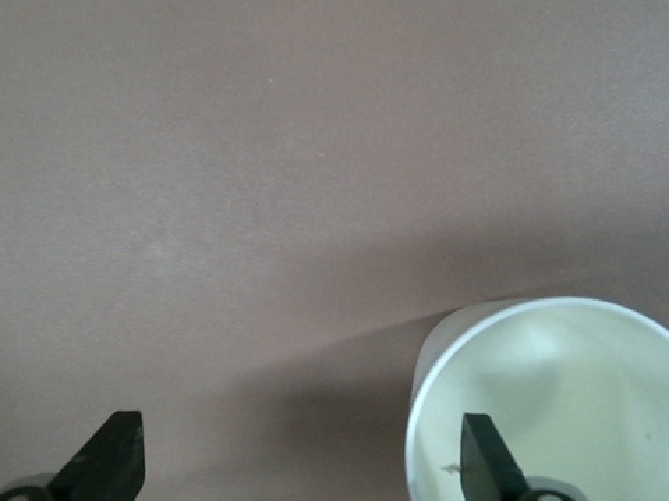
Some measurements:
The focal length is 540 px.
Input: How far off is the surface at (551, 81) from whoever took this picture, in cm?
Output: 20.8
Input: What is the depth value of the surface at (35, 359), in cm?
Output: 21.9
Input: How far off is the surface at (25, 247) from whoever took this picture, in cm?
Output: 21.9
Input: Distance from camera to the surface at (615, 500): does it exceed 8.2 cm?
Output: yes
